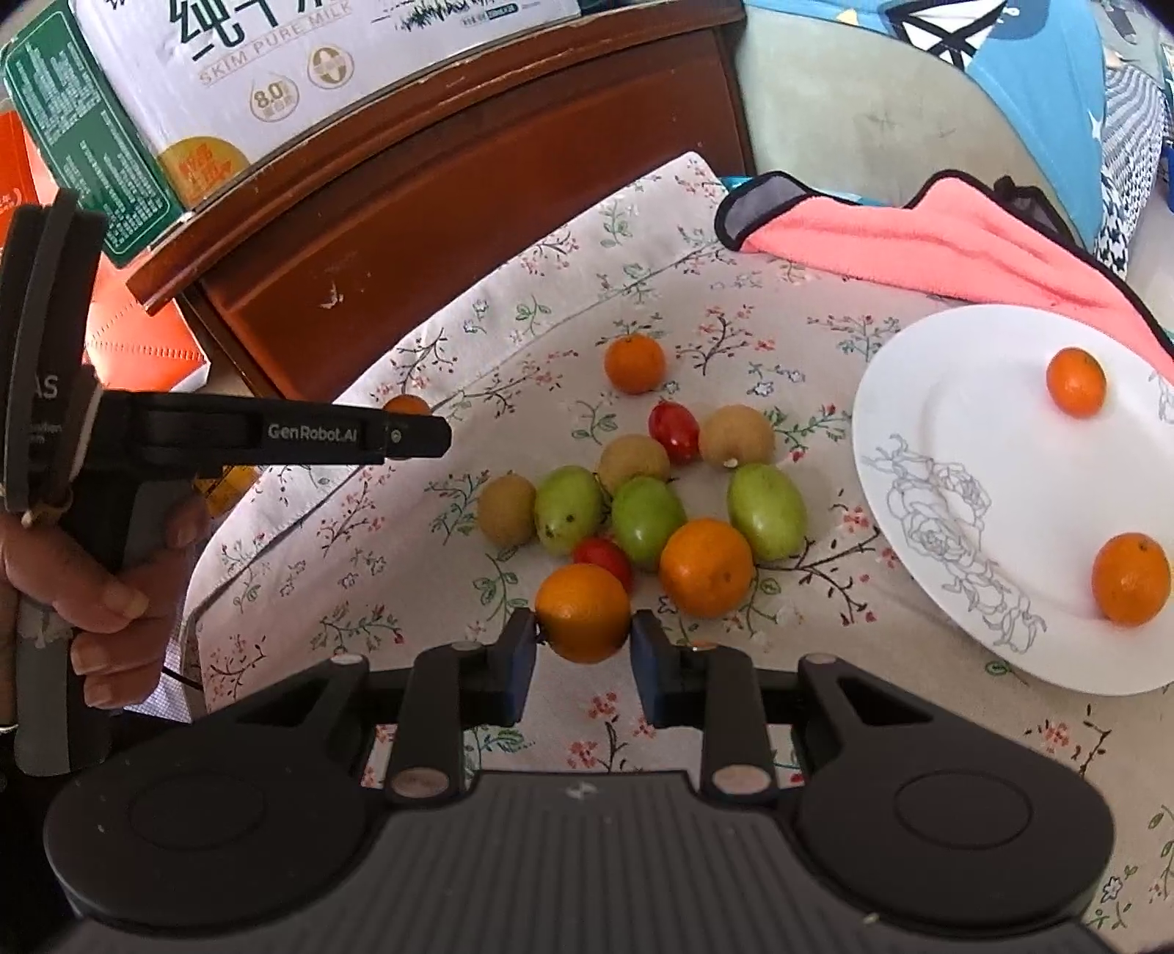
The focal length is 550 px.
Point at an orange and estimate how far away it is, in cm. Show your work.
Location: (706, 561)
Endpoints: (684, 612), (728, 524)
Apparent span = sqrt((728 - 684)^2 + (612 - 524)^2) = 98 px
Physical span: about 3.2 cm
Depth = focal length * physical span / apparent span = 550 * 3.2 / 98 = 18.0 cm
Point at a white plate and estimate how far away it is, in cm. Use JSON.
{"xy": [996, 494], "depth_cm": 16.6}
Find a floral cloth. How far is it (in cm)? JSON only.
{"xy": [376, 561], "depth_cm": 25.5}
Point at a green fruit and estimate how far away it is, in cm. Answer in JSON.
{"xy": [768, 511], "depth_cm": 17.8}
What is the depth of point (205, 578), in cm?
28.8
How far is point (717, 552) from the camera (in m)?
0.17
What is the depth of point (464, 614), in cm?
21.9
